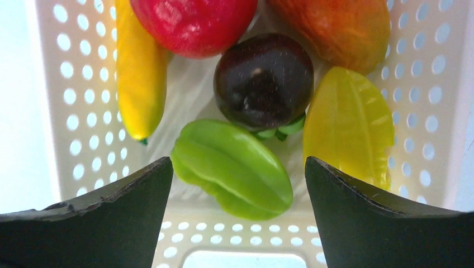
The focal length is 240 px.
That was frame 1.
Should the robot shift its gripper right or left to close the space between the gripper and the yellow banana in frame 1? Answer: Left
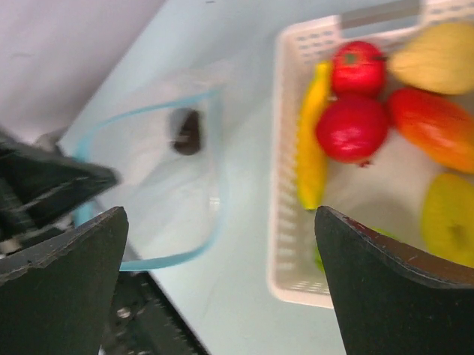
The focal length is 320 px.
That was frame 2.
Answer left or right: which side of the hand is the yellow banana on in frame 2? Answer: Right
